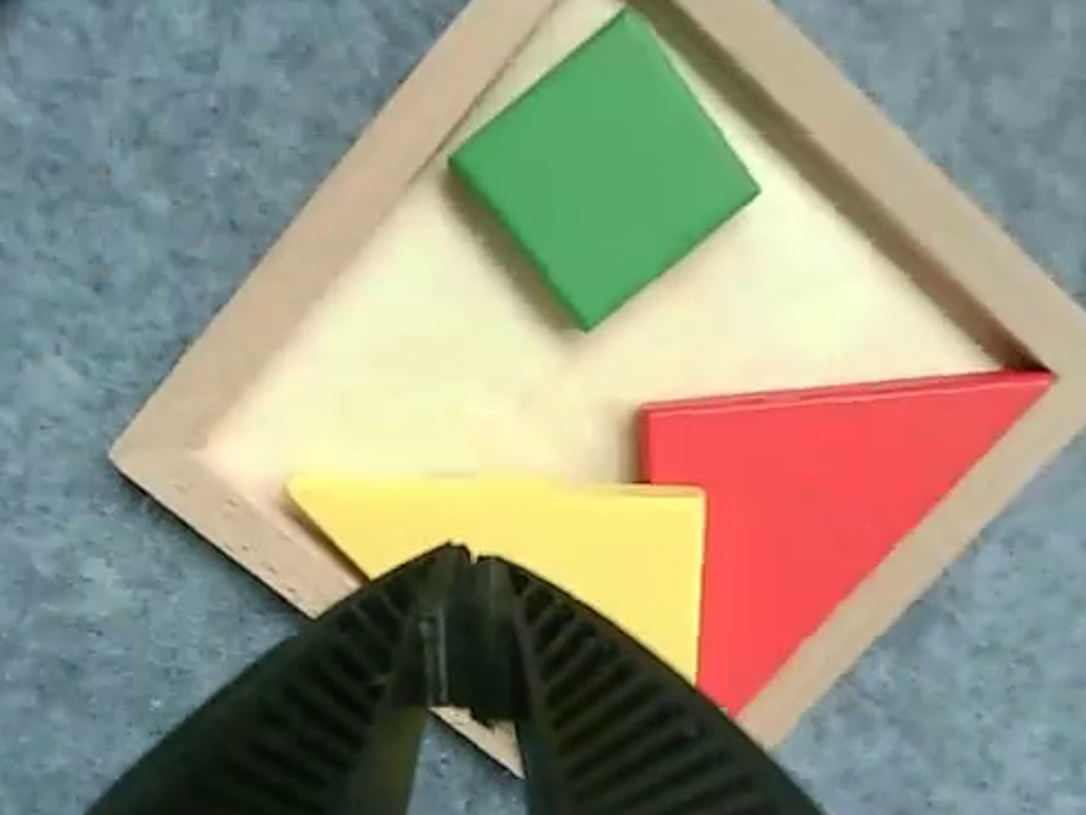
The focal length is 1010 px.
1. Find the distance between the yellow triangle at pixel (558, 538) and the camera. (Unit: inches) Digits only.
6.4
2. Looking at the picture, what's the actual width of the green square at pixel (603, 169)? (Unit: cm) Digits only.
3.5
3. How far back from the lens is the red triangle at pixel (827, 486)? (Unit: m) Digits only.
0.168
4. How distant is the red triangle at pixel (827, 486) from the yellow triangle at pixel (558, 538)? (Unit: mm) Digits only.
46
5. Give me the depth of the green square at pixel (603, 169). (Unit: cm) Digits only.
15.5
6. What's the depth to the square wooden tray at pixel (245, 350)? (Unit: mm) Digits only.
166
